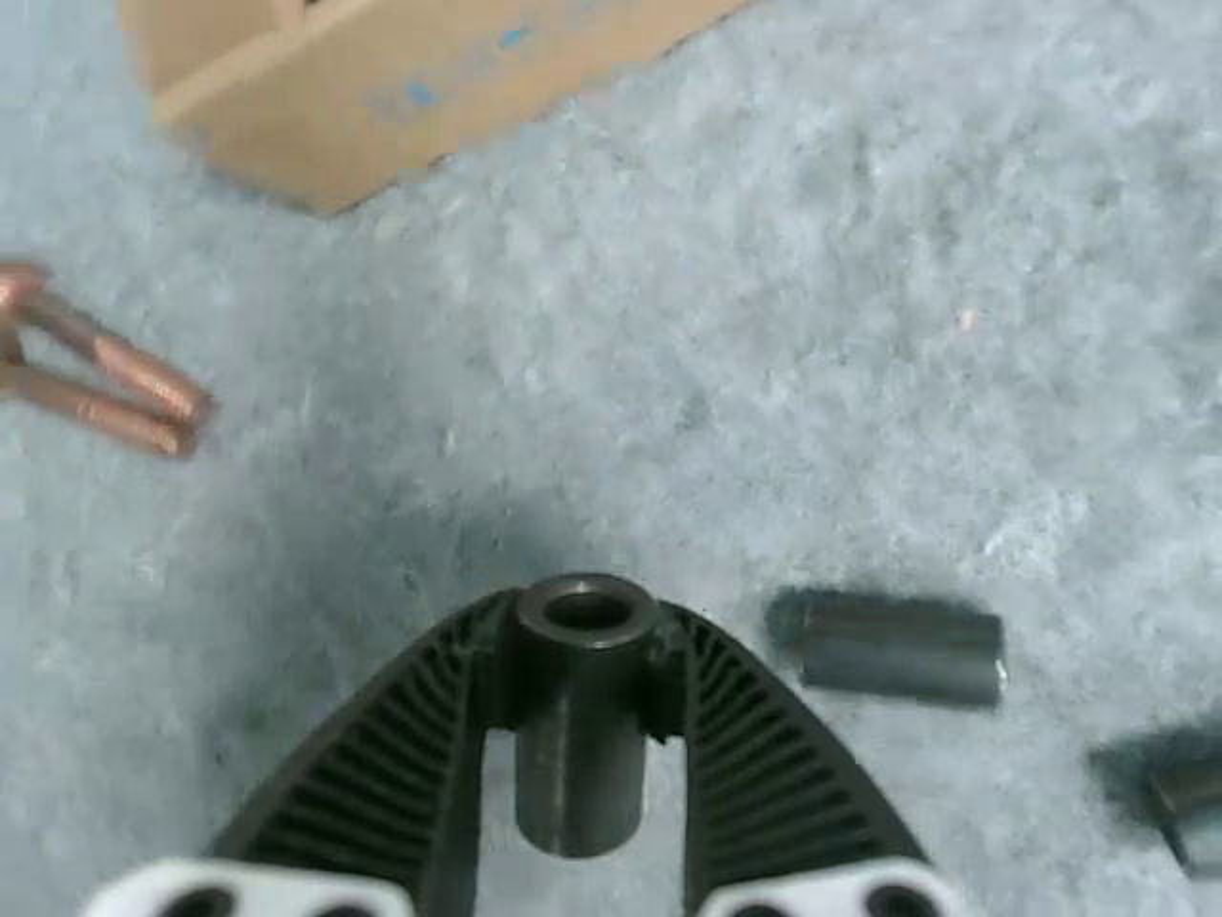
Is it wrong to say the dark sleeve at [579, 755] isn't to the left of the loose sleeve at [888, 648]? Answer: yes
If a tool must reach the dark sleeve at [579, 755] from the side facing the loose sleeve at [888, 648], is that left or right, from the camera's view? Answer: right
